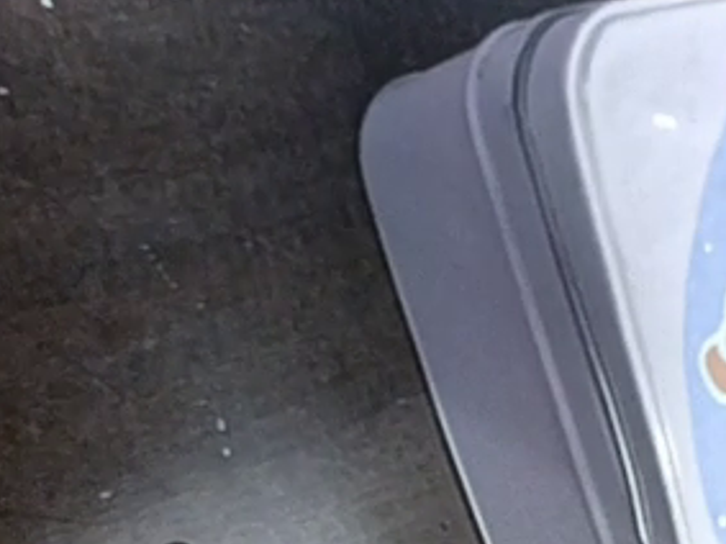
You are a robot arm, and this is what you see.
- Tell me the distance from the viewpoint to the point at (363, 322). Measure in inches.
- 7.8in
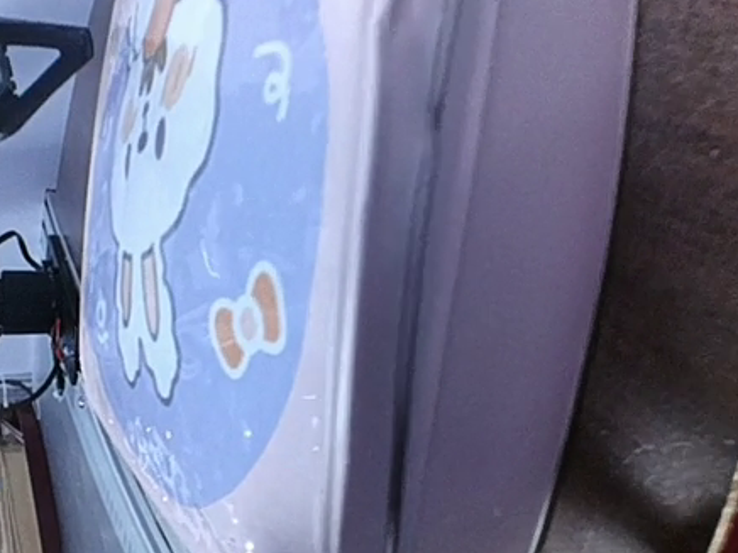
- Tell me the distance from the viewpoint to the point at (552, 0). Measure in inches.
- 3.4in
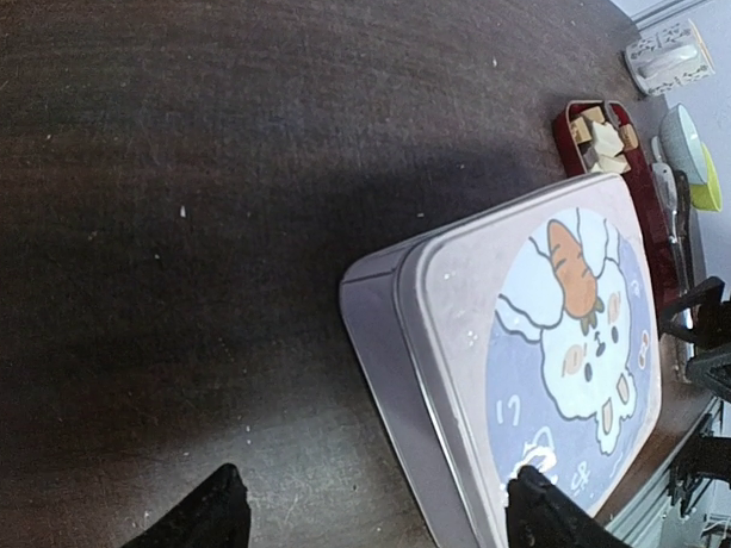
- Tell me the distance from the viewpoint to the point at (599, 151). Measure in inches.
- 11.3in
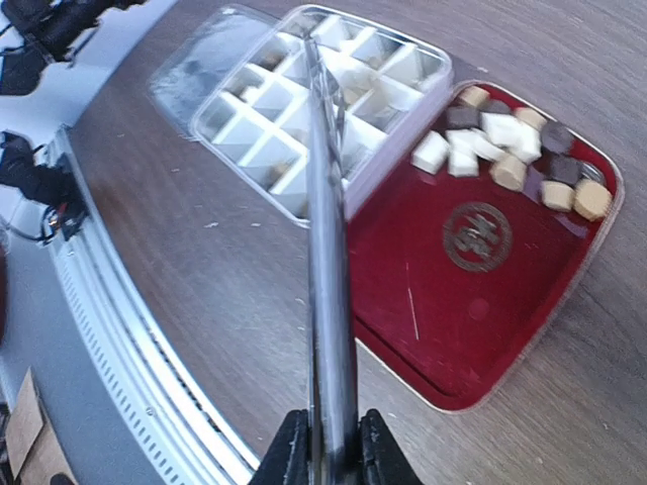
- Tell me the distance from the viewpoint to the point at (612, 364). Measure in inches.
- 7.5in
